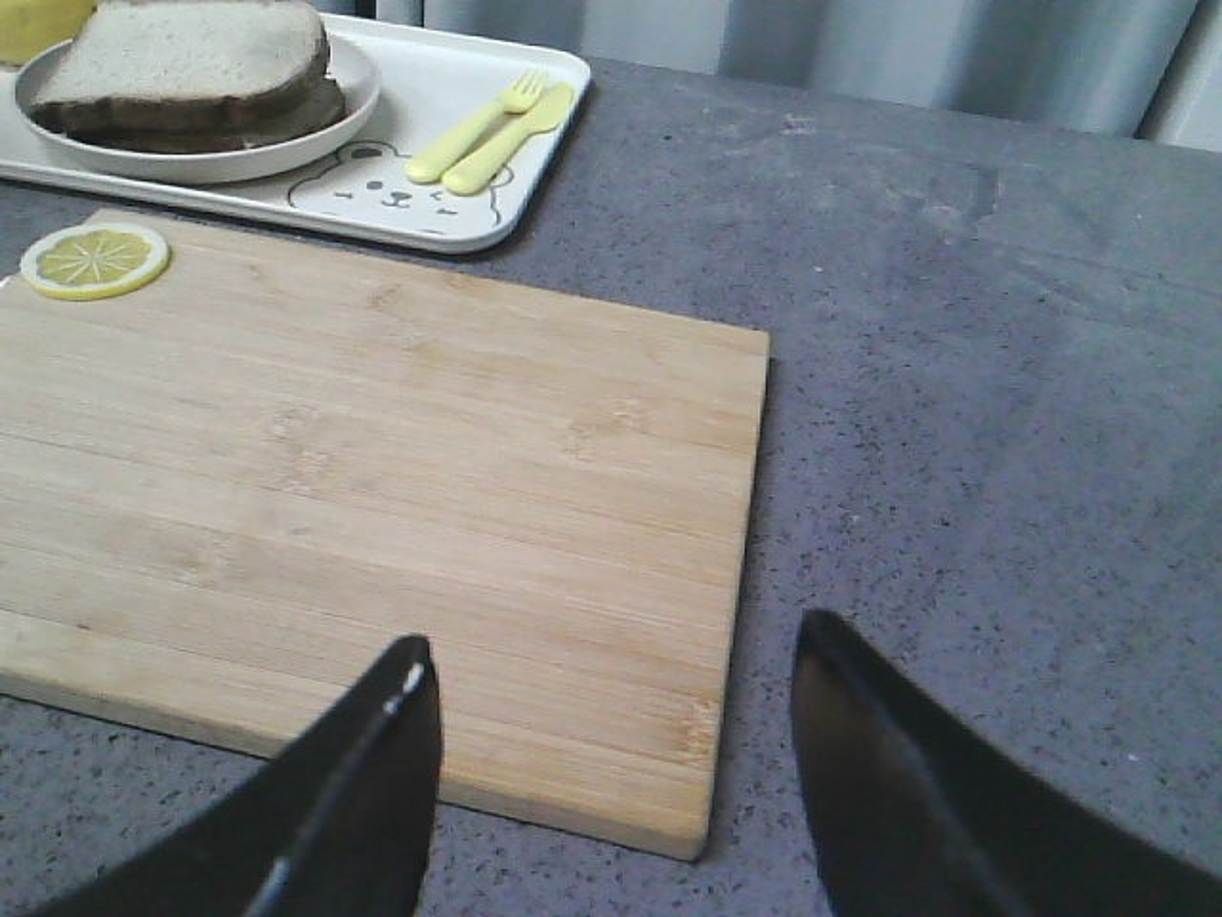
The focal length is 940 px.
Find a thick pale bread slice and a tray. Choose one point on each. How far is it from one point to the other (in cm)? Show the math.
Thick pale bread slice: at (149, 65), depth ≈ 49.7 cm
Tray: at (354, 191), depth ≈ 51.6 cm
Gap across the image ≈ 11.8 cm
Depth gap = 51.6 − 49.7 = 1.9 cm
Straight-line distance = √(gap across the image² + depth gap²) = √(11.8² + 1.9²) = 12.0 cm
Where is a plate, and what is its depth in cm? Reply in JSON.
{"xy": [358, 77], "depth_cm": 59.1}
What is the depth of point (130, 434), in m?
0.35
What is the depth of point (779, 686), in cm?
30.8
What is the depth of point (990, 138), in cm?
64.8
